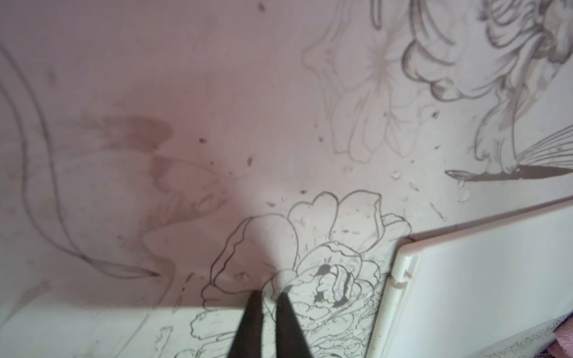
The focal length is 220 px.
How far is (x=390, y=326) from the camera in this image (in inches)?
5.46

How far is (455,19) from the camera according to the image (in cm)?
7.0

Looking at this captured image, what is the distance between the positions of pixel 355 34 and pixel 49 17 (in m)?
0.07

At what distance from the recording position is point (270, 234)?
0.269ft

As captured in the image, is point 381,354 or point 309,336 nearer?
point 309,336

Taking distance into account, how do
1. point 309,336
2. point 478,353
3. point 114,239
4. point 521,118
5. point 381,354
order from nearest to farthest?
1. point 114,239
2. point 521,118
3. point 309,336
4. point 381,354
5. point 478,353

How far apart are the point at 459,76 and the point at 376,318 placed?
12.4 centimetres

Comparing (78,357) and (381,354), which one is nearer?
(78,357)

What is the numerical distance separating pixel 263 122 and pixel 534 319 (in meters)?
0.33

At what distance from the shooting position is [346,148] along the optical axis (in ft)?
0.25

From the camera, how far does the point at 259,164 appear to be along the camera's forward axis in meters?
0.07

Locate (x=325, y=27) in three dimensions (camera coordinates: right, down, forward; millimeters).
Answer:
(10, -37, 58)

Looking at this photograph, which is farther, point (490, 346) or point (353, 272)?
point (490, 346)

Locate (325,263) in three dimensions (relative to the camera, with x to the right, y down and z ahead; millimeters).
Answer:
(17, 35, 100)

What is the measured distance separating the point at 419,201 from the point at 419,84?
0.05 metres

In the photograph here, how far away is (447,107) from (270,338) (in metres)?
0.09

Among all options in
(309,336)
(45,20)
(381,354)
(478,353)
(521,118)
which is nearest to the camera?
(45,20)

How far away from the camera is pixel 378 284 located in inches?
4.74

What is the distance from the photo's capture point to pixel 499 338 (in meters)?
0.23

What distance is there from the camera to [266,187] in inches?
2.87

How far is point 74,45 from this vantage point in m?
0.04

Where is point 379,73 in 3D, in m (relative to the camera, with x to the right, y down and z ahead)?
(0.027, -0.030, 0.069)

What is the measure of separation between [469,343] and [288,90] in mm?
263
